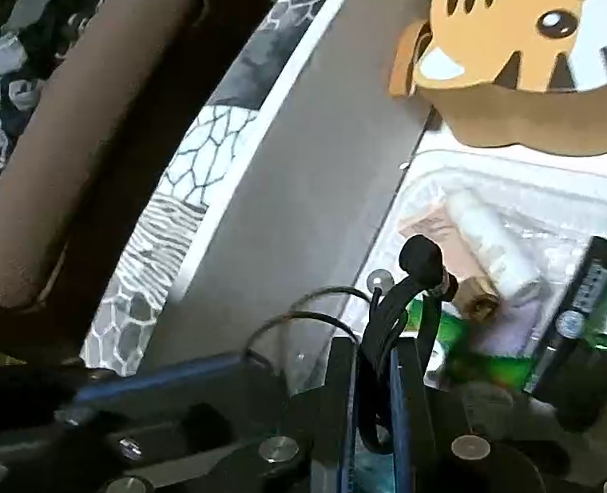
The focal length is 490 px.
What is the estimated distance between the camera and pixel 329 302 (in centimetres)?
24.7

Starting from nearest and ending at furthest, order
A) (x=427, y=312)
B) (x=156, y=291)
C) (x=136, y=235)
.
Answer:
(x=427, y=312) < (x=156, y=291) < (x=136, y=235)

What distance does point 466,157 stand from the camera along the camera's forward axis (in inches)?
9.83

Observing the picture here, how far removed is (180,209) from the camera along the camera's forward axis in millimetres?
408

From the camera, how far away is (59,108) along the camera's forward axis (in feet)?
2.542

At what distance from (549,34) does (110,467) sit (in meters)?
0.223

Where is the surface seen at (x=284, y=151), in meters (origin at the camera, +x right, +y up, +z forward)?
(-0.008, 0.040, 0.205)

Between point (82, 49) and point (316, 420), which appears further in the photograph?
point (82, 49)

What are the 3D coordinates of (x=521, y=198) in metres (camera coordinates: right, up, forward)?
(0.105, 0.023, 0.223)

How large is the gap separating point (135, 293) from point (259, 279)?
23.1cm

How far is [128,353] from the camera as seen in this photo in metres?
0.379

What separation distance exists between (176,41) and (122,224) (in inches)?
13.92

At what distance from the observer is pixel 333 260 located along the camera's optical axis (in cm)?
24.3

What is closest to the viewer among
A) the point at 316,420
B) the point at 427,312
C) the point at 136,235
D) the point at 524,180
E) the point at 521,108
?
the point at 316,420

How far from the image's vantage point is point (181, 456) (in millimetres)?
104

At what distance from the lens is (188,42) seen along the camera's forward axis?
0.864m

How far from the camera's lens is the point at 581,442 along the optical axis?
0.161 metres

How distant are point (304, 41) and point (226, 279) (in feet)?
0.356

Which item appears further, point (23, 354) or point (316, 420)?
point (23, 354)

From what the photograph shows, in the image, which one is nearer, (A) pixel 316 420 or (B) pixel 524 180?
(A) pixel 316 420

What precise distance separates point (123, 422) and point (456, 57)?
0.199 metres

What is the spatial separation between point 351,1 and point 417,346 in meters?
0.164

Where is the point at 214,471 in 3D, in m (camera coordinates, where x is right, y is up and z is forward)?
(-0.016, -0.038, 0.077)
